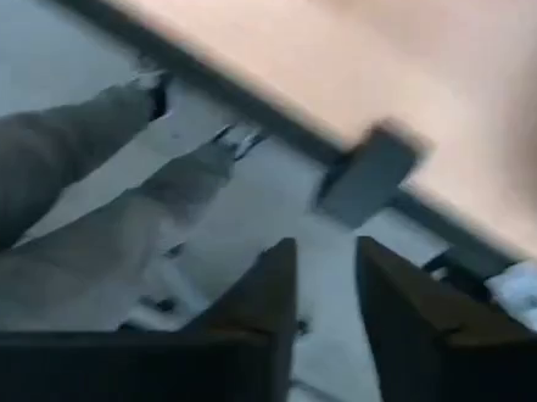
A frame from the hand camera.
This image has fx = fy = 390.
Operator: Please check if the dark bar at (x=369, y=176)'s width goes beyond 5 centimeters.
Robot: No
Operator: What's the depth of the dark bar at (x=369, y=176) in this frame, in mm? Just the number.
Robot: 178
